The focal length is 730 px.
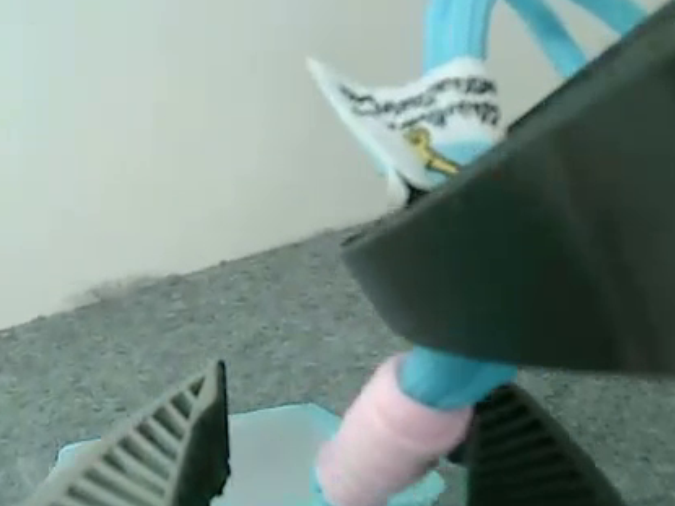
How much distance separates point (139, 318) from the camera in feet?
1.380

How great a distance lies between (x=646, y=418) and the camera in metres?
0.328

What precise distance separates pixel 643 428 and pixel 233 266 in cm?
24.4

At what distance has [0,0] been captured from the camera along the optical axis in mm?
373

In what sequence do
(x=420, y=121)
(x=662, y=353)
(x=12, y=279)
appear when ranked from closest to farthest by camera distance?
(x=662, y=353) < (x=420, y=121) < (x=12, y=279)

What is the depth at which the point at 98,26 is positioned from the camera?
1.302 feet

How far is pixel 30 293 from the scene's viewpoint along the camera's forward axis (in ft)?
1.483

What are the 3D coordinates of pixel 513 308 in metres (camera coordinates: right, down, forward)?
(0.016, 0.005, 0.068)

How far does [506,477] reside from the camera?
0.091 m

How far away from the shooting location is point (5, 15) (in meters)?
0.377

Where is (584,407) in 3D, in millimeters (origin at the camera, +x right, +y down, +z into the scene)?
(111, 70, 336)

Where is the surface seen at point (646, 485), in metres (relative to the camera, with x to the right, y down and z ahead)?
(0.125, 0.094, 0.303)

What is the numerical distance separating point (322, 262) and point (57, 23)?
19.7cm

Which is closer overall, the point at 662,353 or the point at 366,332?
the point at 662,353

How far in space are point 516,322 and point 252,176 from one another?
16.30 inches

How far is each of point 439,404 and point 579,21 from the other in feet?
1.541

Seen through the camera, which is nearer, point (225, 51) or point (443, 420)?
point (443, 420)

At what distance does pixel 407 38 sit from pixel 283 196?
0.417 feet

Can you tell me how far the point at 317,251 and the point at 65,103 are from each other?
0.553 feet

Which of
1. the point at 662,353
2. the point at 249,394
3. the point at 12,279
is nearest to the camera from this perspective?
the point at 662,353

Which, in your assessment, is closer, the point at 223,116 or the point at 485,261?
the point at 485,261

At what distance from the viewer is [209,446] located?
0.110 m

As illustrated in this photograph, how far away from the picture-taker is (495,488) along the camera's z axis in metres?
0.089
